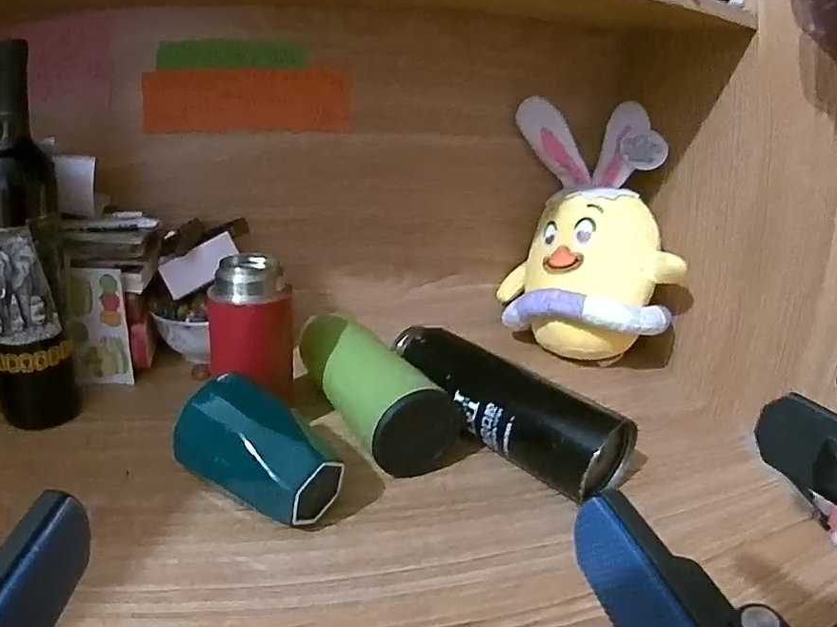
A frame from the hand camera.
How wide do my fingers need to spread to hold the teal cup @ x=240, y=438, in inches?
2.4 in
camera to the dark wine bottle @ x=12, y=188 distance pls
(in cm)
35.9 cm
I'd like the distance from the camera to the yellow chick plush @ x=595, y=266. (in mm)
511 mm
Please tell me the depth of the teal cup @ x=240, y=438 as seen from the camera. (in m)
0.329 m
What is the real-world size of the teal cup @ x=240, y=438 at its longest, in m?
0.106 m
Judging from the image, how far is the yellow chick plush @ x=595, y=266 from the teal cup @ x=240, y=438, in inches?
14.6 in
